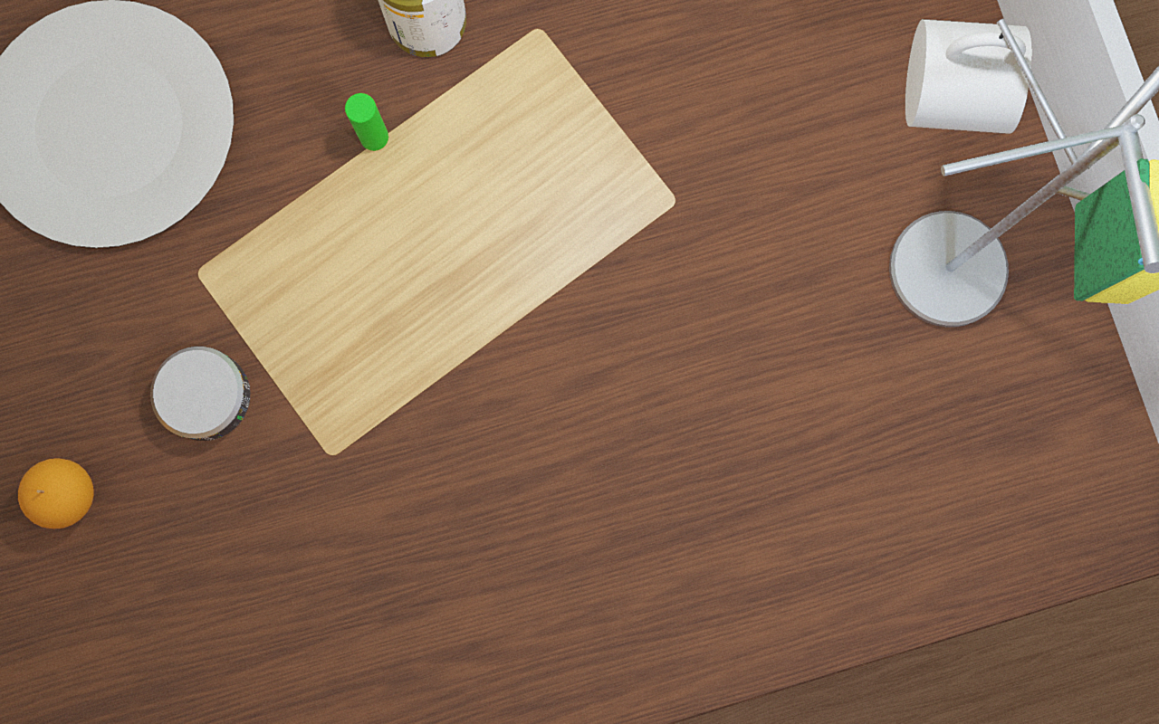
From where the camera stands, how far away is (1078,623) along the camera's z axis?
1881mm

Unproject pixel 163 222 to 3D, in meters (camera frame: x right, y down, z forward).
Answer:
(-0.395, -0.133, 1.223)

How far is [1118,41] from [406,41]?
2.095ft

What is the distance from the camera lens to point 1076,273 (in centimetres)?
89.6

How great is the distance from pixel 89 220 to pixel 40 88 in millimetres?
145

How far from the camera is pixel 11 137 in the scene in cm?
124.0

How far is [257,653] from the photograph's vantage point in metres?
1.177

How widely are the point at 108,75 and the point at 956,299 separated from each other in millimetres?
845

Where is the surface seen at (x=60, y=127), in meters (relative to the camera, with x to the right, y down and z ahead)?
(-0.503, -0.228, 1.248)

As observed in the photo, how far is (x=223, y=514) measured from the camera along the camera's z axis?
1.196m

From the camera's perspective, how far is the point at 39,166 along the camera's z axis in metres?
1.240

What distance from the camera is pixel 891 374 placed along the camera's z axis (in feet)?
3.996

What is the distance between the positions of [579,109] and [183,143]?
1.259 ft

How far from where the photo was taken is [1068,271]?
4.046 feet

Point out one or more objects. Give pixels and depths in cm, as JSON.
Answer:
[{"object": "can", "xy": [200, 394], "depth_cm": 117.8}, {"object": "cylinder", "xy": [367, 121], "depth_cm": 116.8}]
